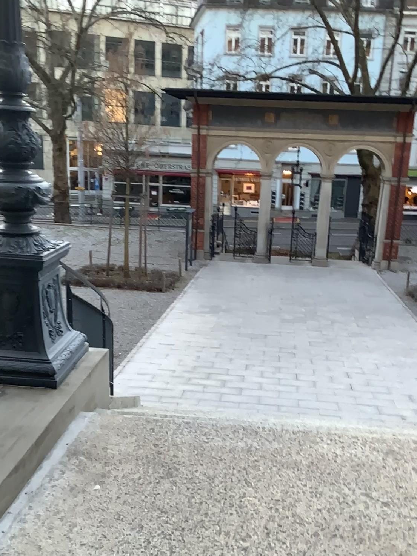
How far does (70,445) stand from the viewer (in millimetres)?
3154

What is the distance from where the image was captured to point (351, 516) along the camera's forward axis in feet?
8.49

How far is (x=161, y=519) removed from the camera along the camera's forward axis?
8.36ft

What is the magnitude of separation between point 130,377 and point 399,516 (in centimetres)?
275

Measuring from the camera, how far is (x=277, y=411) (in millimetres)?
4199

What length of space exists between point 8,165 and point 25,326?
3.00ft

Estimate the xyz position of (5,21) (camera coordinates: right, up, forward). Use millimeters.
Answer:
(-1094, 1387, 3330)

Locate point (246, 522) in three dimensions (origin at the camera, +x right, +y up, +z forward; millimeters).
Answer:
(163, -1048, 2537)

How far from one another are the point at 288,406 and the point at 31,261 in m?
2.06

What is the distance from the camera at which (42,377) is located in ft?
11.3

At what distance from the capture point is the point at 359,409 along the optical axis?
4.10m

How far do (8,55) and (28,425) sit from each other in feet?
6.56

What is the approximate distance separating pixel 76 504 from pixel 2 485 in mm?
325

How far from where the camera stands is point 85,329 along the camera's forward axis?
467 centimetres

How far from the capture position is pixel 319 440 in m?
3.29

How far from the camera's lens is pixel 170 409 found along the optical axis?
165 inches

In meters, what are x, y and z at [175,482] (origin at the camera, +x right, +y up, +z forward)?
(-0.16, -0.98, 2.84)
